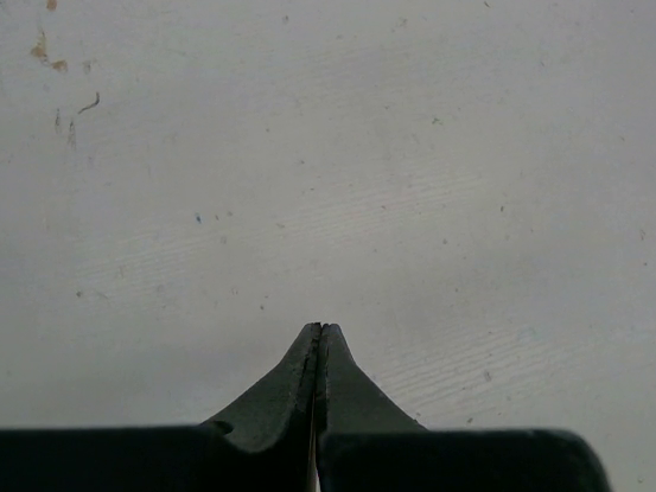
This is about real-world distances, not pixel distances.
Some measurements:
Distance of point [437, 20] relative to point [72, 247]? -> Approx. 26.2 centimeters
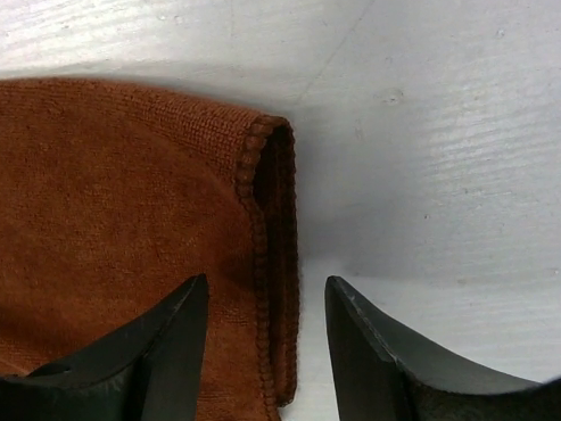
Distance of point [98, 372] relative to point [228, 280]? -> Approx. 8.5 centimeters
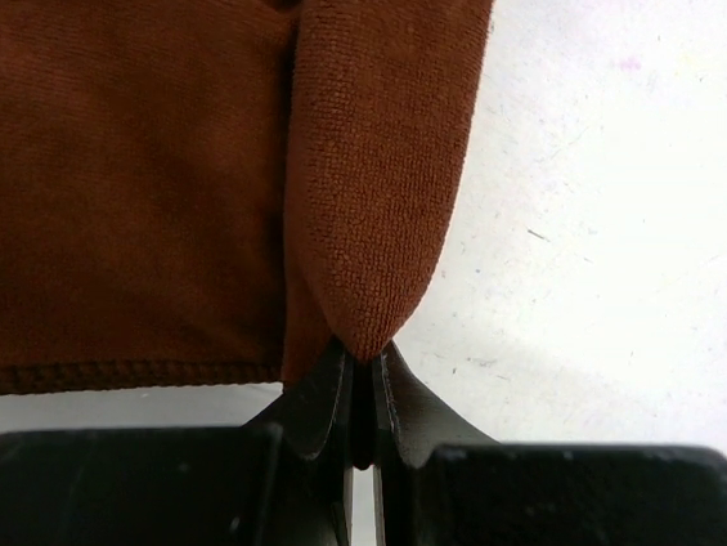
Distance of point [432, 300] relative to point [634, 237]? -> Approx. 11.3 centimeters
